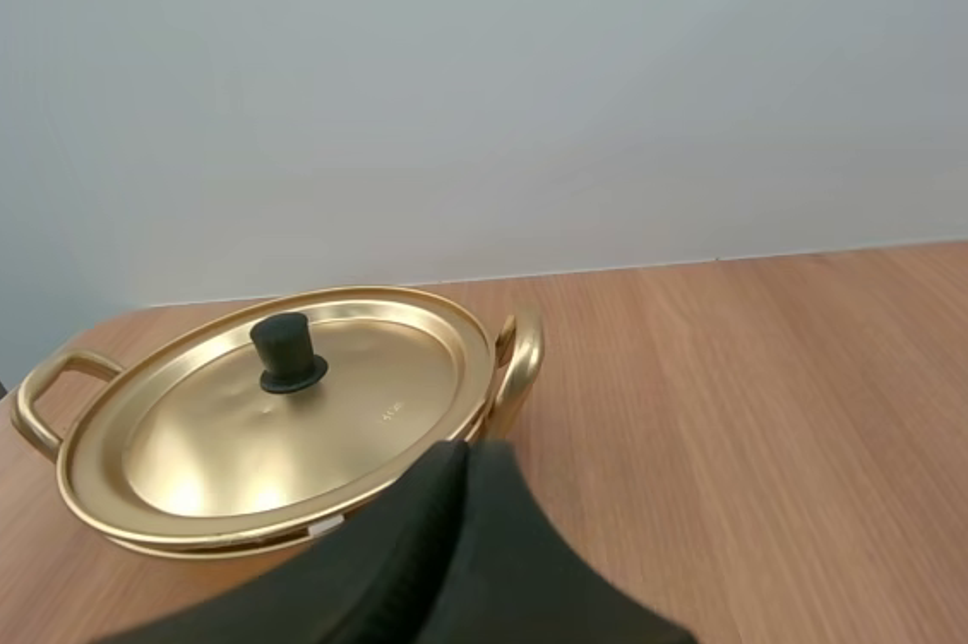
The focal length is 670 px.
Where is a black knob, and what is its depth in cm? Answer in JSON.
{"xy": [290, 353], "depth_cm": 25.7}
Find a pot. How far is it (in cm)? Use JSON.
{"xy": [84, 482], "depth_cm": 22.8}
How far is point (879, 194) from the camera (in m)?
0.476
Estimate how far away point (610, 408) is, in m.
0.359
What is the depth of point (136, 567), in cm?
29.0
